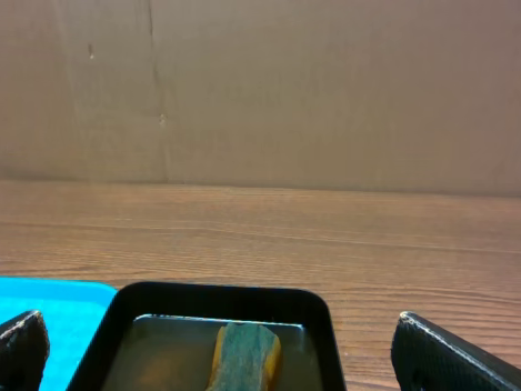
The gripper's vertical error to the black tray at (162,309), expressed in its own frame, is 16.9 cm down.
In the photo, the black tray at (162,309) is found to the left of the gripper.
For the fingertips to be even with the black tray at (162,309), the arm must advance 19.7 cm.
